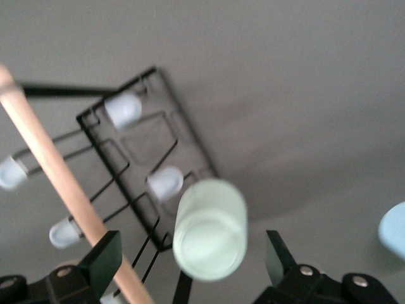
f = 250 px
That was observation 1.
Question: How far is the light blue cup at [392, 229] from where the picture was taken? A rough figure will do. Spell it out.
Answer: Three hundred twenty-two millimetres.

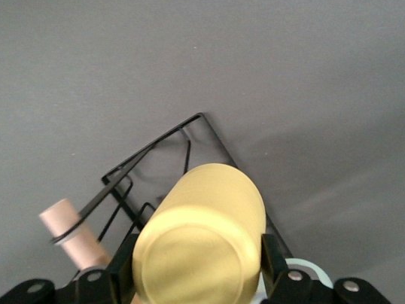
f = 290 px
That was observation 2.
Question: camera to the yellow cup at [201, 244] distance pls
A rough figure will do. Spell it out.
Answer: One hundred twenty-six millimetres.

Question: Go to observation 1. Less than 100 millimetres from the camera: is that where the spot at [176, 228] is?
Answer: No.

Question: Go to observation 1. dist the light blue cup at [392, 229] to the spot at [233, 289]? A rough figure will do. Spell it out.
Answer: Two hundred thirty-eight millimetres.

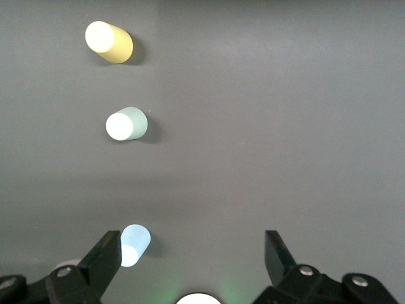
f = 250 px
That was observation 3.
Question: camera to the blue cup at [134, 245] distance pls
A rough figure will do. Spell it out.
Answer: Five hundred sixty-five millimetres.

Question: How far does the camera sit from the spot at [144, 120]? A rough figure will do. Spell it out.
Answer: Five hundred sixty-three millimetres.

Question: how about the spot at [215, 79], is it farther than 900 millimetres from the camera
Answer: No.

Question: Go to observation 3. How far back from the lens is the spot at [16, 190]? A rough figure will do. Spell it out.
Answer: Six hundred seventeen millimetres.

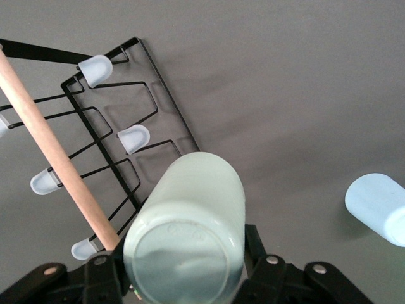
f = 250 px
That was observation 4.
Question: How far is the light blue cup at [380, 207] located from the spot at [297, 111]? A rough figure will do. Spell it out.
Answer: One hundred fifty-eight millimetres.

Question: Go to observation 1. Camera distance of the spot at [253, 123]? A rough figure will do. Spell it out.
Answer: Three hundred twenty-one millimetres.

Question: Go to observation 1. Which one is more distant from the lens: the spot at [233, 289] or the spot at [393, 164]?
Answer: The spot at [233, 289].

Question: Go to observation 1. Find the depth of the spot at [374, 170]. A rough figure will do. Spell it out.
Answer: Three hundred twenty-four millimetres.

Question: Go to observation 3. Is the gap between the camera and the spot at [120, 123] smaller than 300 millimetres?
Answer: No.

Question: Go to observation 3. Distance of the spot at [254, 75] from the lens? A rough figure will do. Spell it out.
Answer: Five hundred fifty millimetres.

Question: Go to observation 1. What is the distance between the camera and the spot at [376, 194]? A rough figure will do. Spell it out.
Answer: Three hundred thirty millimetres.

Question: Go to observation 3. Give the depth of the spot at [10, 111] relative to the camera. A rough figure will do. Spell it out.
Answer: Five hundred seventy-five millimetres.

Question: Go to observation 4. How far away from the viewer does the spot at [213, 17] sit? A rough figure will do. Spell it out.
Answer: Three hundred thirteen millimetres.

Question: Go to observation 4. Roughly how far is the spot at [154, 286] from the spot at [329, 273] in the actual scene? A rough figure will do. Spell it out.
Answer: Seventy-nine millimetres.

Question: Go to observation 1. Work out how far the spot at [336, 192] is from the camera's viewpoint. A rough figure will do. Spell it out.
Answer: Three hundred thirty-three millimetres.

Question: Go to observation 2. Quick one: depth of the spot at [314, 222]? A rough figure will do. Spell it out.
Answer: Three hundred twenty-two millimetres.

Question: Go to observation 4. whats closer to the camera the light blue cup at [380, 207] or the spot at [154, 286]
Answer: The spot at [154, 286].

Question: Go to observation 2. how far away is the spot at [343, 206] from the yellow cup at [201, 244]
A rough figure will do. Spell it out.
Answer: Two hundred forty-six millimetres.

